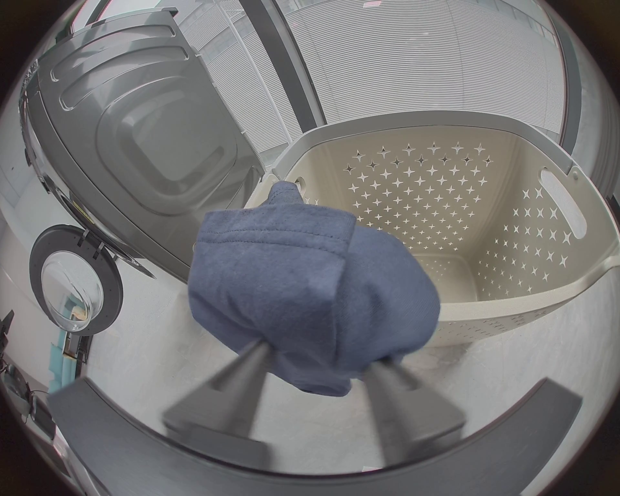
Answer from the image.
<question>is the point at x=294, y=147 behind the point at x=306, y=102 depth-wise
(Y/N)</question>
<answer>N.</answer>
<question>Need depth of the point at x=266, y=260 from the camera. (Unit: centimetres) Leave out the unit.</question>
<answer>7.4</answer>
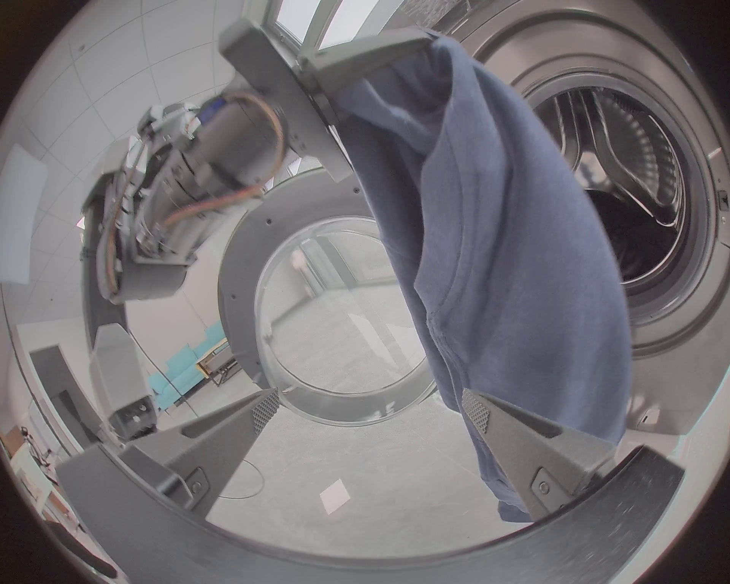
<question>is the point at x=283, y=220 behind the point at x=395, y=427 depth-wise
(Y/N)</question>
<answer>N.</answer>
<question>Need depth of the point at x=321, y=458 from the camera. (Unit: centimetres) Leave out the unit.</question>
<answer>57.2</answer>
